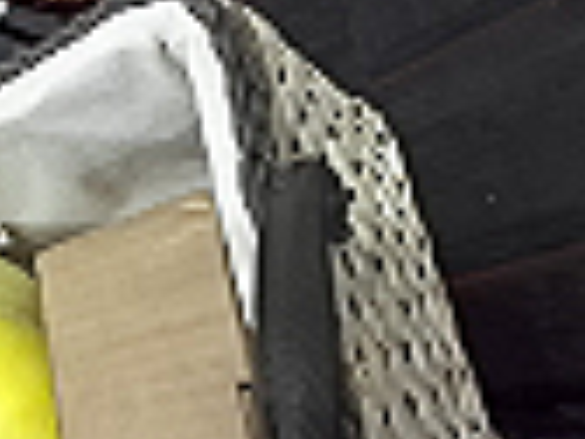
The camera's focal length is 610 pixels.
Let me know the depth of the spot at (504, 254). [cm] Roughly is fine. Around 87 cm
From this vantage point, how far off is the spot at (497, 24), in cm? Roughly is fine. Around 92 cm
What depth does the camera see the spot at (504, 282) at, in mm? Around 864 mm
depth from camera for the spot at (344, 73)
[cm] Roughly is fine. Around 103 cm
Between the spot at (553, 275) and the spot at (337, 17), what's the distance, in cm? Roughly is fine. Around 53 cm
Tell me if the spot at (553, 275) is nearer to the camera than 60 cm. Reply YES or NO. NO
